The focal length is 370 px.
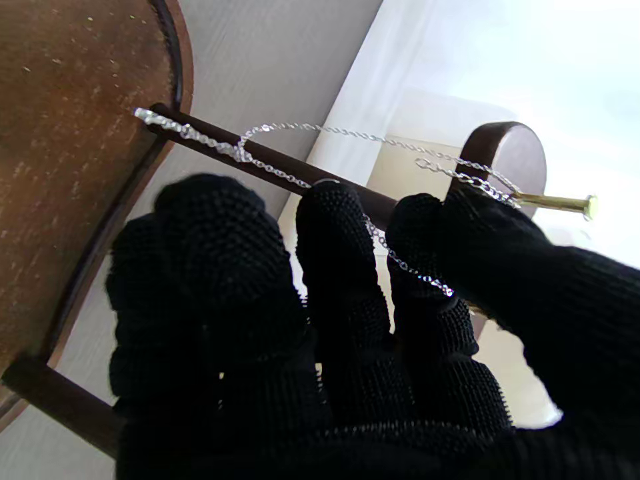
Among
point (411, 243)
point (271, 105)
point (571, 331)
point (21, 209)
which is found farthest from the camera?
point (271, 105)

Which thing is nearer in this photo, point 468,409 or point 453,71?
point 468,409

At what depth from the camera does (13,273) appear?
0.15m

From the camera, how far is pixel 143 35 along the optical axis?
158 mm

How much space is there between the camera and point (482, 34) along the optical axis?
34.5 cm

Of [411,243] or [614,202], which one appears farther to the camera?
[614,202]

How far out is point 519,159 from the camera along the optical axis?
0.14 m

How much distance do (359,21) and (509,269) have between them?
1.213 ft

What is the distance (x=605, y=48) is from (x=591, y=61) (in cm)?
1.8

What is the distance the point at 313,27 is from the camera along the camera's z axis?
28.8 centimetres

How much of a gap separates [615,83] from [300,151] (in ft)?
0.95

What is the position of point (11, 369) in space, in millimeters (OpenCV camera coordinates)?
(-135, 57, 170)

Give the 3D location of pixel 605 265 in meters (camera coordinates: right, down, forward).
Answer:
(0.050, 0.004, 0.060)

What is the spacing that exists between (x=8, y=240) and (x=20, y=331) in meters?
0.05

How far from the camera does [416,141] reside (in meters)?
0.34

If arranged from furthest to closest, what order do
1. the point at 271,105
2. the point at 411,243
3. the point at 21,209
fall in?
the point at 271,105
the point at 21,209
the point at 411,243

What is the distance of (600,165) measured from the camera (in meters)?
0.29

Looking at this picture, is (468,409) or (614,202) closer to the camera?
(468,409)

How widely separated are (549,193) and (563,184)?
1.4 cm

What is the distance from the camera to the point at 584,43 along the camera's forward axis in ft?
1.02

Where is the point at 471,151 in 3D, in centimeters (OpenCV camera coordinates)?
(5.8, -3.4, 13.6)

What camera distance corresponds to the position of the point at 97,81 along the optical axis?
0.15 meters
